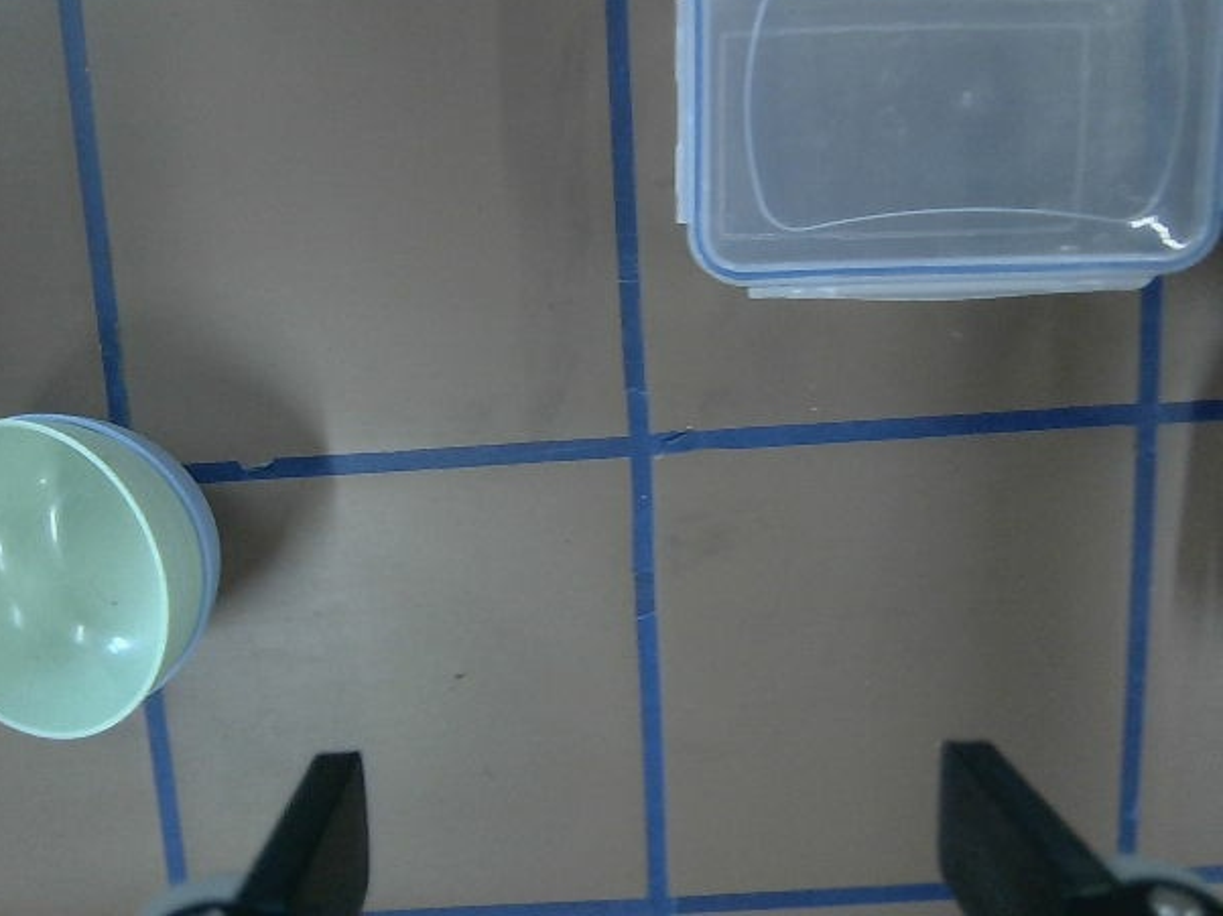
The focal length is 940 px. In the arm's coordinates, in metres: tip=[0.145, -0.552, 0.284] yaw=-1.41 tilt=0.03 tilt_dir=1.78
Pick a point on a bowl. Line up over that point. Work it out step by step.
Bowl: at (70, 539)
Going straight down, the gripper lands at: (621, 492)
Offset right in the image ≈ -0.267 m
Offset up in the image ≈ -0.020 m
Image right, in the arm's axes = (cos(yaw), sin(yaw)) = (cos(-1.41), sin(-1.41)) = (0.160, -0.987)
Image up, in the arm's axes = (-sin(yaw), cos(yaw)) = (0.987, 0.160)
Move = offset right * image right + offset up * image up = -0.267 * (0.160, -0.987) + (-0.020) * (0.987, 0.160) = (-0.062, 0.260) m
Target = tip + move = (0.145, -0.552) + (-0.062, 0.260) = (0.083, -0.292) m
Distance to move = sqrt((-0.062)^2 + 0.260^2) = 0.267 m
Lined up before moving (within 0.02 m)? 0.267 >= 0.02, so no
